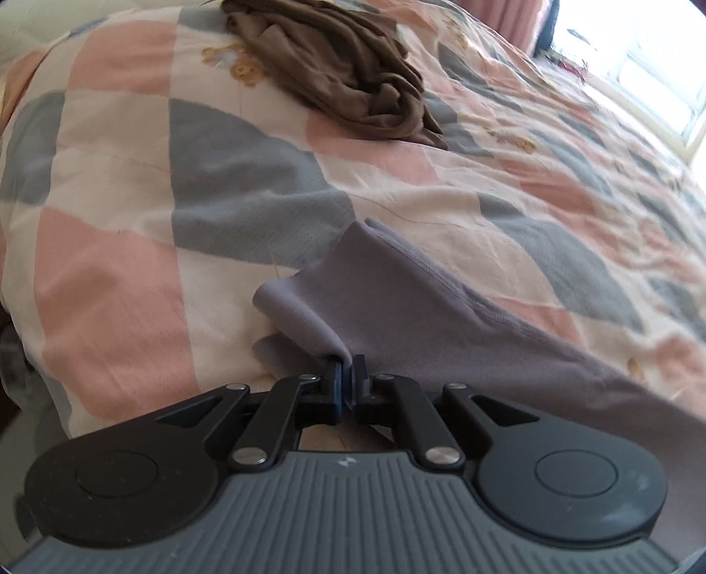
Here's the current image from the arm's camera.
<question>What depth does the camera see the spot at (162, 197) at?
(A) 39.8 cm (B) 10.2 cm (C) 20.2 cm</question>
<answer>C</answer>
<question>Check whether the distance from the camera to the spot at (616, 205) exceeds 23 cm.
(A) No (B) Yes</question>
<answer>B</answer>
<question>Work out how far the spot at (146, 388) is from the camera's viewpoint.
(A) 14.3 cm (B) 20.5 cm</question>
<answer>A</answer>
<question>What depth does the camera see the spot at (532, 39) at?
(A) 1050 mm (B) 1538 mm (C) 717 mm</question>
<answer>A</answer>
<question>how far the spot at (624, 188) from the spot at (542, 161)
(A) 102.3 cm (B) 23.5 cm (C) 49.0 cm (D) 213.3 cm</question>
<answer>B</answer>
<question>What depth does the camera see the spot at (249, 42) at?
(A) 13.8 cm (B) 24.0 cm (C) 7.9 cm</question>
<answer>B</answer>
